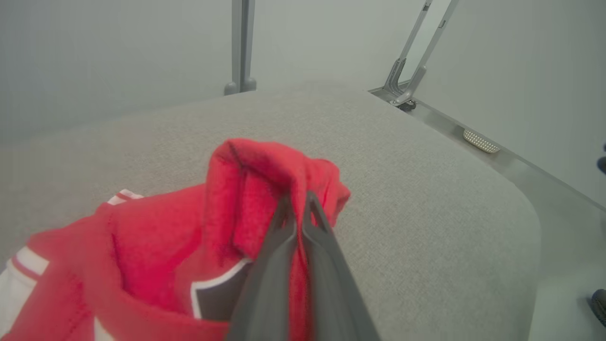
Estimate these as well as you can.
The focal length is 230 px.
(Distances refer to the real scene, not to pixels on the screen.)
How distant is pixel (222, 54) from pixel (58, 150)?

~19.9 inches

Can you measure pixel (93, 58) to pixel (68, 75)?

~2.2 inches

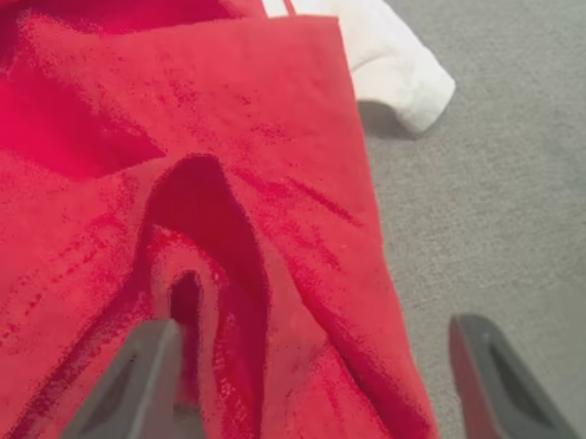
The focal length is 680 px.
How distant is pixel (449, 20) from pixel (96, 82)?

~8.8 inches

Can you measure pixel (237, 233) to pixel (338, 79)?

~2.6 inches

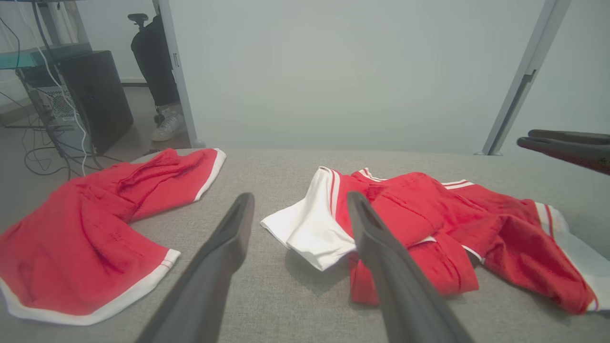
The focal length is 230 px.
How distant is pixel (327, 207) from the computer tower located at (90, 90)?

~58.5 inches

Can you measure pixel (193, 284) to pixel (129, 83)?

~117.4 inches

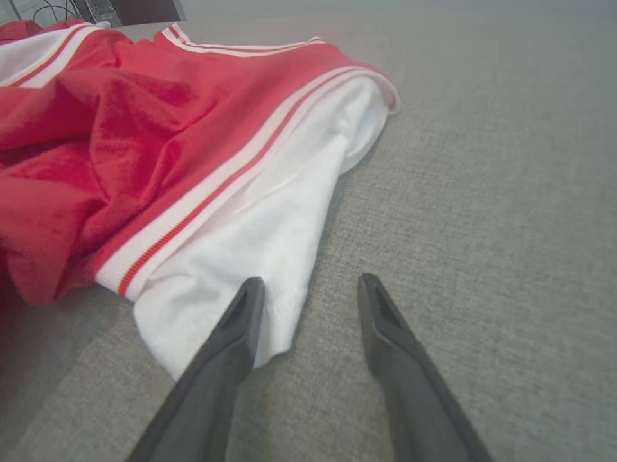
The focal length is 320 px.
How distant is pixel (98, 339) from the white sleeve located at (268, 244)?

~2.8 inches

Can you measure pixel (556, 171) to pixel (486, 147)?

~1.0 inches

